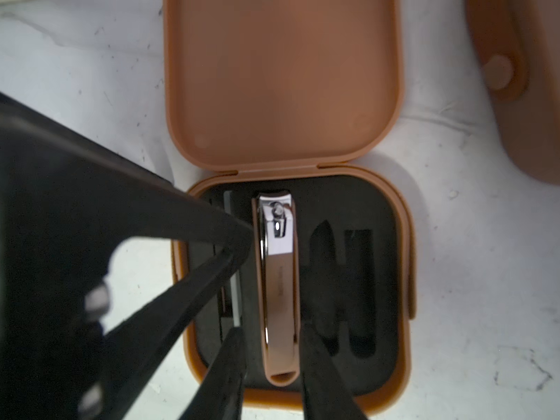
Along the approach vector, what's the offset from the TCP to the thin silver file at pixel (236, 290)?
That'd be 2.1 cm.
Please report the distance between the fingertips and the orange-brown rounded-square hinged case at pixel (405, 276).
About 6.3 cm.
Looking down the gripper's axis, how far ahead of the tips is the slim nail clipper at pixel (278, 276)?
1.8 cm forward.
